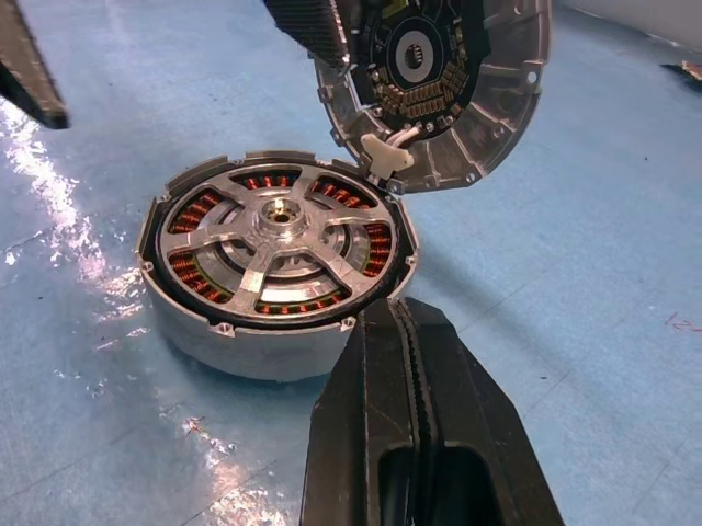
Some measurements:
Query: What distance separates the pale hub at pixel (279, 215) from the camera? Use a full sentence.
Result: The pale hub at pixel (279, 215) appears at a camera distance of 153 millimeters.
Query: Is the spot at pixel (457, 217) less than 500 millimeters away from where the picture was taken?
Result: Yes
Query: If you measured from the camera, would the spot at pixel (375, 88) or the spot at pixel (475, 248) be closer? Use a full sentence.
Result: Of the two, the spot at pixel (375, 88) and the spot at pixel (475, 248), the one nearest the camera is the spot at pixel (375, 88).
